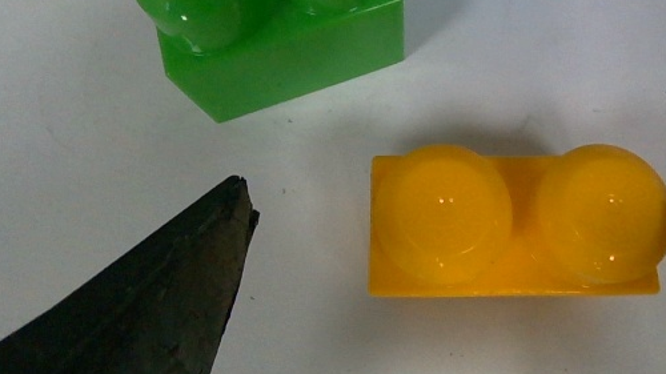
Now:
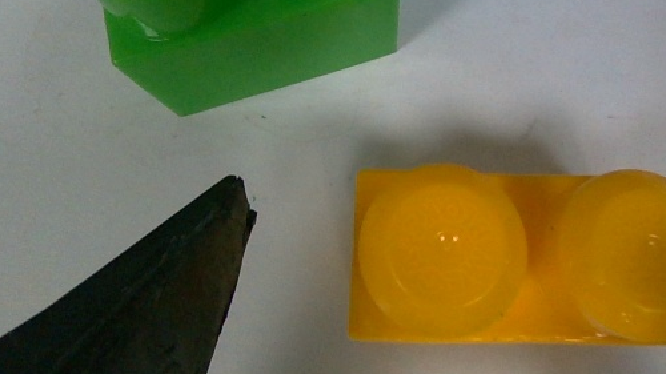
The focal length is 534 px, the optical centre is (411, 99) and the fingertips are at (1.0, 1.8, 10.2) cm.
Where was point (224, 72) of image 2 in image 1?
[256, 82]
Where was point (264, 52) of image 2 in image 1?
[290, 63]
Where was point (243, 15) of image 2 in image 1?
[272, 31]
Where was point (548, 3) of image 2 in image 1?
[537, 12]
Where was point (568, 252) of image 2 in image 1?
[546, 213]
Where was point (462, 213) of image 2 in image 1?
[457, 181]
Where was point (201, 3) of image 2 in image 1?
[238, 22]
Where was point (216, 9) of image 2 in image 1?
[250, 28]
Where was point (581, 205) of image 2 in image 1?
[555, 174]
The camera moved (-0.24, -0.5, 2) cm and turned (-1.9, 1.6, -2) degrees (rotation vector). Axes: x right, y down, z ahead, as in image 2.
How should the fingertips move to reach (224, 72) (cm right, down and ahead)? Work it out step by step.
Match in image 1: (256, 82)
Lens distortion: small
Corrected for the turn = (256, 82) rotated by (1.9, -1.6, 2) degrees = (240, 58)
Parallax in x = 240 - 224 = 16 px
Pixels from centre = 240 - 411 = -171 px
Depth = (focal length * move right - pixels from centre * move ahead) / parallax = (534 * (-0.24) - (-171) * 2) / 16 = (-128.16 - (-342)) / 16 = 213.84 / 16 = 13.4 cm
Right of the camera = (x - centre x) * depth / focal length = (224 - 411) * 13.4 / 534 = -4.7 cm
Down from the camera = (y - centre y) * depth / focal length = (72 - 99) * 13.4 / 534 = -0.7 cm
Offset = (right, down, depth) - fingertips = (-4.7, -0.7, 13.4) - (1.0, 1.8, 10.2) = (-5.7, -2.5, 3.2) cm
Is that point where the fingertips would close? no
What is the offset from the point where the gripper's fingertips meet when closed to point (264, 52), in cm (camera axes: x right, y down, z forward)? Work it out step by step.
Match in image 1: (290, 63)
Lens distortion: small
Corrected for the turn = (290, 63) rotated by (1.9, -1.6, 2) degrees = (275, 40)
Parallax in y = 40 - 52 = -12 px
Pixels from centre = 40 - 99 = -59 px
Depth = (focal length * move down - pixels from centre * move ahead) / parallax = (534 * (-0.5) - (-59) * 2) / (-12) = (-267 - (-118)) / (-12) = -149 / (-12) = 12.4 cm
Right of the camera = (x - centre x) * depth / focal length = (264 - 411) * 12.4 / 534 = -3.4 cm
Down from the camera = (y - centre y) * depth / focal length = (52 - 99) * 12.4 / 534 = -1.1 cm
Offset = (right, down, depth) - fingertips = (-3.4, -1.1, 12.4) - (1.0, 1.8, 10.2) = (-4.4, -2.9, 2.2) cm
Is that point where the fingertips would close? no
